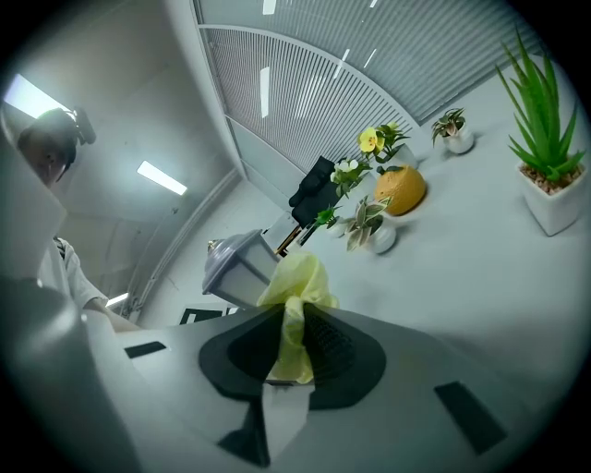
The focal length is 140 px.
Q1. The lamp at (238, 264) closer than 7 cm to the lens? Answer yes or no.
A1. No

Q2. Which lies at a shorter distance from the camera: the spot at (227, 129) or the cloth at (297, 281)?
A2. The cloth at (297, 281)

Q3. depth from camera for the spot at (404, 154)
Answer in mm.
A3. Around 247 mm

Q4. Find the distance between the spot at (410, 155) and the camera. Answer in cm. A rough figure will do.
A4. Around 25 cm

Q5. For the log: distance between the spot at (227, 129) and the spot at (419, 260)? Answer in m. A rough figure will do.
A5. Around 2.46 m

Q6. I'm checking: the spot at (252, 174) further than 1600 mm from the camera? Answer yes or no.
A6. Yes

